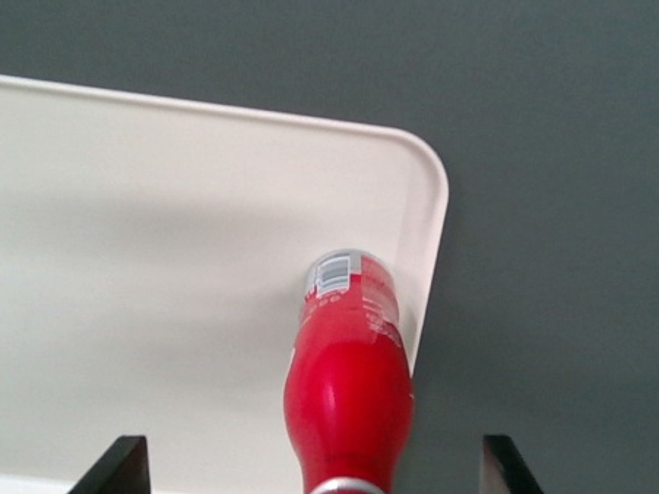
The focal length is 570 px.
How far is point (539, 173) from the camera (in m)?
0.286
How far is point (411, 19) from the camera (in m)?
0.260
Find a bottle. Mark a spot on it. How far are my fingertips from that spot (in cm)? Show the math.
Where the fingertips would meet: at (308, 445), depth ≈ 15.5 cm
Bottle: at (348, 383), depth ≈ 19.1 cm
Forward = object depth - fingertip depth = 19.1 - 15.5 = 3.6 cm
Right of the fingertips ≈ 1.1 cm
Down from the fingertips ≈ -0.9 cm
Straight-line distance = sqrt(forward^2 + right^2 + down^2) = sqrt(3.6^2 + 1.1^2 + (-0.9)^2) = 3.9 cm
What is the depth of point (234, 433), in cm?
33.8
